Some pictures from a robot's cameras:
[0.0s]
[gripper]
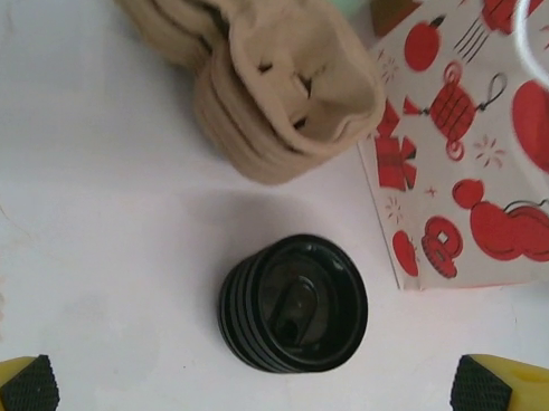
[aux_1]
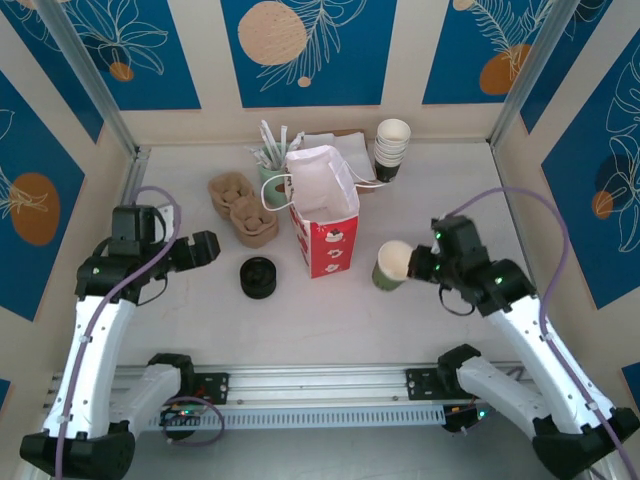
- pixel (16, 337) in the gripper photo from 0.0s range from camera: 27.5 centimeters
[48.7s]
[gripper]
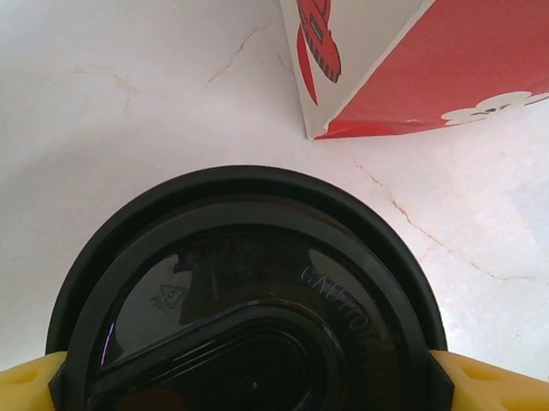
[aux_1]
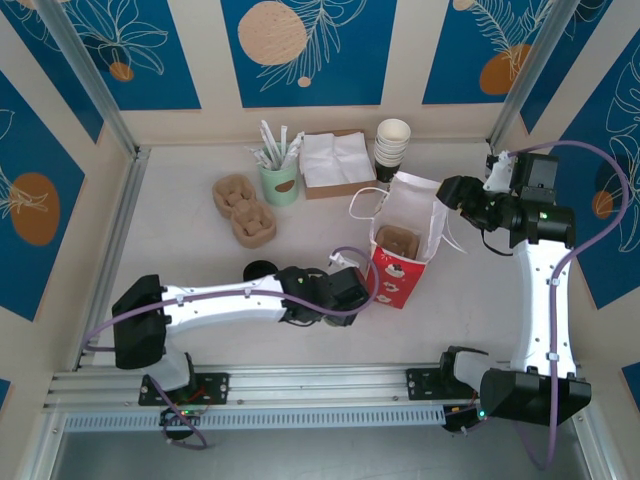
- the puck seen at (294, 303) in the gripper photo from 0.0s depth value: 30.7 centimeters
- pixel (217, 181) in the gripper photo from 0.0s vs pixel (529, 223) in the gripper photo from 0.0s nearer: Pixel (529, 223) in the gripper photo from 0.0s
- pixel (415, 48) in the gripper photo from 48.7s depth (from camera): 11.2 centimeters
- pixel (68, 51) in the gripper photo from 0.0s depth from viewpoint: 33.0 centimeters
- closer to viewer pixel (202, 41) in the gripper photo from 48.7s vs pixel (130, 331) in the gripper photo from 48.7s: Pixel (130, 331) in the gripper photo from 48.7s
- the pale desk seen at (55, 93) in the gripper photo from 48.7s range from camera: 20.3 centimeters
